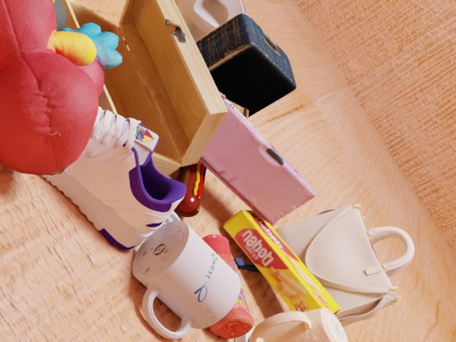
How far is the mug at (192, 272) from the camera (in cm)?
85.4
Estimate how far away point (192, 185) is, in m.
1.058
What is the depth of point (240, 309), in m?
0.945
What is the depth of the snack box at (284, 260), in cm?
112.4
